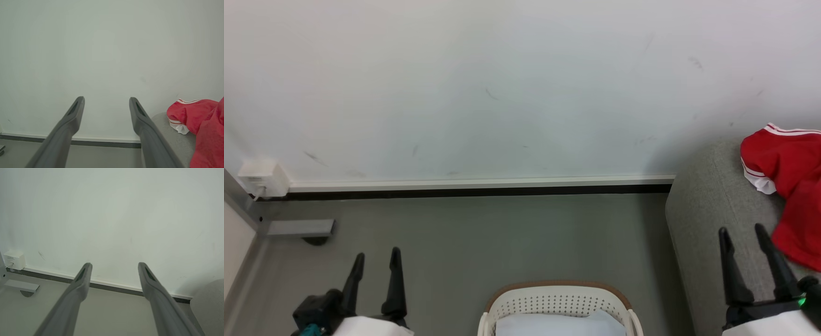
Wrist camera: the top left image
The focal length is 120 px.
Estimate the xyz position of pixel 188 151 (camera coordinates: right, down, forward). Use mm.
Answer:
(188, 168, 269)

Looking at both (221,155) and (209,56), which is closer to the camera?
(221,155)

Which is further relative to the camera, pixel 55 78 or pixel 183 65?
pixel 55 78

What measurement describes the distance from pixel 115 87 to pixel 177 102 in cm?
28.2

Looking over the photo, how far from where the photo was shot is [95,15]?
0.494 m

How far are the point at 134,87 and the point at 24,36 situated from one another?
597mm

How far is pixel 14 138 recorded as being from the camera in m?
0.764

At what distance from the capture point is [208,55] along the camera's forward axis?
19.35 inches

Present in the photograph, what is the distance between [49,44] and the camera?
1.807 ft

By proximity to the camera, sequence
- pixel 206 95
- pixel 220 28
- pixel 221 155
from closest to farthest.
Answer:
pixel 221 155 < pixel 220 28 < pixel 206 95

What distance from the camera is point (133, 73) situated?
21.69 inches

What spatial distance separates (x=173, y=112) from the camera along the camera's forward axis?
355 millimetres

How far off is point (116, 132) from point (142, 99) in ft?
0.853

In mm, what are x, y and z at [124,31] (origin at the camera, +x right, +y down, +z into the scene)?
(52, -221, 502)

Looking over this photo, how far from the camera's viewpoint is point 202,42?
0.482 m

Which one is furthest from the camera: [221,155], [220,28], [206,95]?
[206,95]

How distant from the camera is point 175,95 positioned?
1.838ft

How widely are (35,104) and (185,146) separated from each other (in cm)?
76.4

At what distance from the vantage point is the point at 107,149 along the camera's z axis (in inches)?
26.94

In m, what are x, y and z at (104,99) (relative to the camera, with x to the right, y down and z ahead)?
(-0.044, 0.081, 0.607)

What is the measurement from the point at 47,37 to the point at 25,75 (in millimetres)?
256

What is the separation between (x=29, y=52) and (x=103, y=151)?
69.3 cm

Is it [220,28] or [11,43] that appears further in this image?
[11,43]
